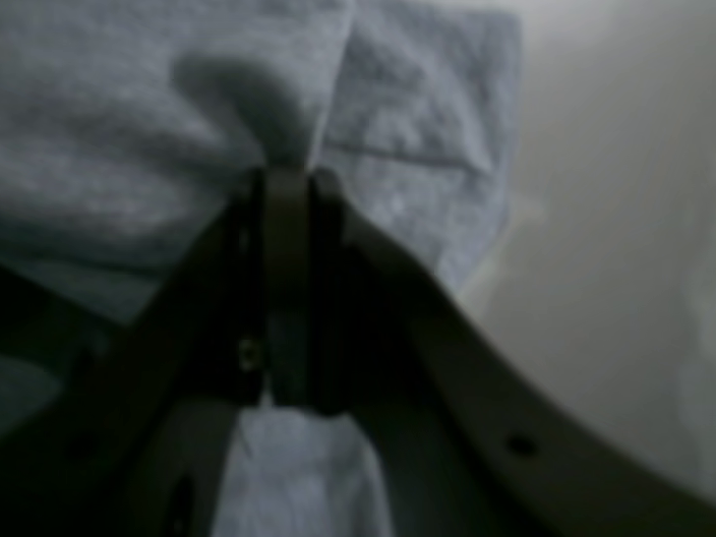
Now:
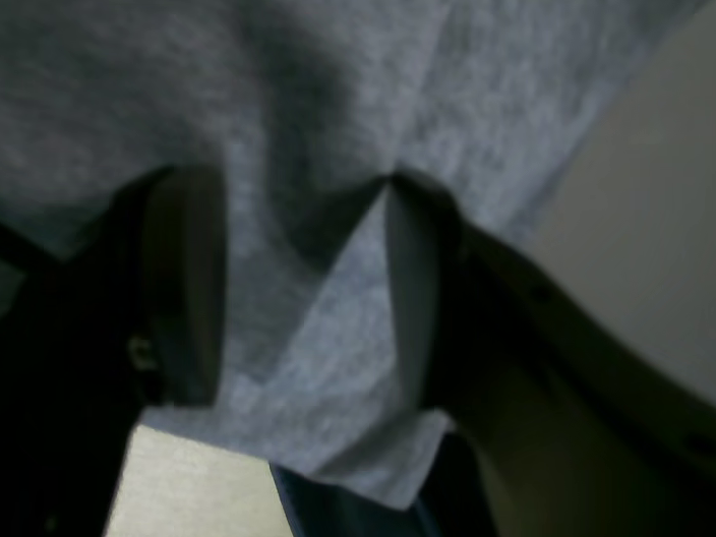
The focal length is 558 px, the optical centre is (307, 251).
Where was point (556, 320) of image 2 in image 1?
on the gripper
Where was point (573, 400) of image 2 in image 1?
on the gripper
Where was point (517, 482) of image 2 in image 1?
on the gripper
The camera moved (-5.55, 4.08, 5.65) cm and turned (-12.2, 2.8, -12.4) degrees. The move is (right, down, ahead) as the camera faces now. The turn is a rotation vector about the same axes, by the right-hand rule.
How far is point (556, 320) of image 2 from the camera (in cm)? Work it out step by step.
Same point in image 1: it moves with the camera, so can't triangulate
Depth by eye ≈ 7.1 cm
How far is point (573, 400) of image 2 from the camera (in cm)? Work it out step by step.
Same point in image 1: it moves with the camera, so can't triangulate
Depth by eye ≈ 6.3 cm
